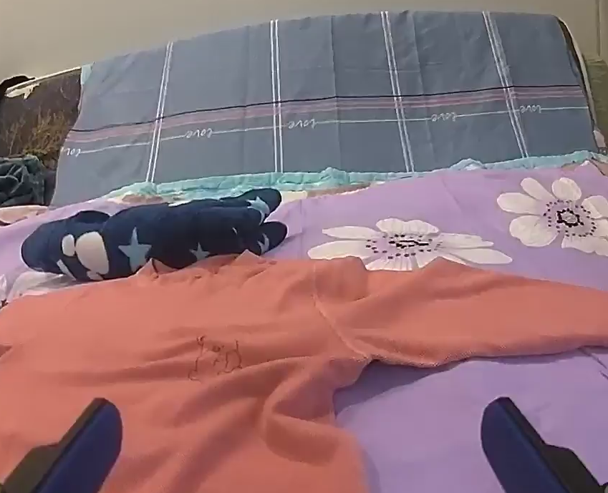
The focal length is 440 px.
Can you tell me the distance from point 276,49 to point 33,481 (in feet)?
3.875

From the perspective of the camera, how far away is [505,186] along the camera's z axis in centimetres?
72.1

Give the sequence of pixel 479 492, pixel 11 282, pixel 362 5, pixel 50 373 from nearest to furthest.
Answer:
pixel 479 492 → pixel 50 373 → pixel 11 282 → pixel 362 5

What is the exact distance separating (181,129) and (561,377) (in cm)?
100.2

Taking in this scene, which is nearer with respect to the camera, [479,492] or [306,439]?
[479,492]

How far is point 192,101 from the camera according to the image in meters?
1.077

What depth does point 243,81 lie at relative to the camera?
1083 mm

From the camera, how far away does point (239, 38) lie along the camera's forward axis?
3.662 feet

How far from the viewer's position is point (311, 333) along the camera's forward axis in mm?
363

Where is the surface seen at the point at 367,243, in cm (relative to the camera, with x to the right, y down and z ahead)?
(7.5, -0.4, 52.5)

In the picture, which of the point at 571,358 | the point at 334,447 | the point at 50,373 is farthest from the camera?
the point at 50,373

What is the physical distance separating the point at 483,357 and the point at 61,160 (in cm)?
108.4

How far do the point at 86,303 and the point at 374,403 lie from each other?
1.153 ft

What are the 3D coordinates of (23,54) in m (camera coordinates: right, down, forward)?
(-1.021, -0.725, 1.264)

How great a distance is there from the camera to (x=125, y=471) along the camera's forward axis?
25.0cm

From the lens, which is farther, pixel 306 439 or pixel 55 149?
pixel 55 149

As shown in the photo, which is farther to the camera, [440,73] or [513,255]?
[440,73]

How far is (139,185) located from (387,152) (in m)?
0.591

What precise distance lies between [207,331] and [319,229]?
28.2 cm

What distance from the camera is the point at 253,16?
1.240 m

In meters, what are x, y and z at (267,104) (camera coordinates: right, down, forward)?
(-0.091, -0.359, 1.064)

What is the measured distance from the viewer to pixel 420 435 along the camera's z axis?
26.8 cm

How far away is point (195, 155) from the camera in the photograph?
3.366 ft
